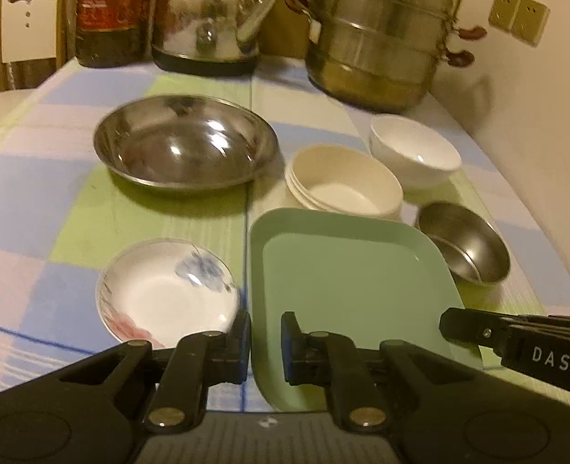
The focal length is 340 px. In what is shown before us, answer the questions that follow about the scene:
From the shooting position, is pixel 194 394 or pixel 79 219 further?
pixel 79 219

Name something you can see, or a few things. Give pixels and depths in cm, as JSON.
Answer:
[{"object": "tiered steamer pot", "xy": [382, 31], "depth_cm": 48.8}, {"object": "white bowl", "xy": [414, 148], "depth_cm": 44.1}, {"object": "wide steel basin", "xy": [185, 146], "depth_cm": 39.3}, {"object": "square green plate", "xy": [345, 275], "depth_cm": 20.9}, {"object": "oil bottle", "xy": [113, 3], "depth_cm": 46.5}, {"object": "chair", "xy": [29, 17], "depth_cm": 93.8}]

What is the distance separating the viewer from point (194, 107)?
432 mm

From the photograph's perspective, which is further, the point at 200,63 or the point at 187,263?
the point at 200,63

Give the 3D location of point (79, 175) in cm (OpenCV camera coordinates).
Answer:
(-22.8, -6.4, 32.9)

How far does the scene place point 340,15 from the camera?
1.653 ft

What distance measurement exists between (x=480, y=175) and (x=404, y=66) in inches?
9.04

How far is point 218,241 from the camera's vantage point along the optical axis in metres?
0.31

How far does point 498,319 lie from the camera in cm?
14.7

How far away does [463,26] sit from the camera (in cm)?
64.7

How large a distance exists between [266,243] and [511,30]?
68.7 cm

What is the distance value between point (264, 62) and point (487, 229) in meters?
0.58

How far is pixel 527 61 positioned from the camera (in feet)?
1.53

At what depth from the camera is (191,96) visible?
43.2cm

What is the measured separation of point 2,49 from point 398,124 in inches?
66.60

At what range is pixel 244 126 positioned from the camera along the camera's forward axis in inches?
16.86

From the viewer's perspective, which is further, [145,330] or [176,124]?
[176,124]

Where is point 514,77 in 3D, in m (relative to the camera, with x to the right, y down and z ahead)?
(0.455, -0.301, 0.510)
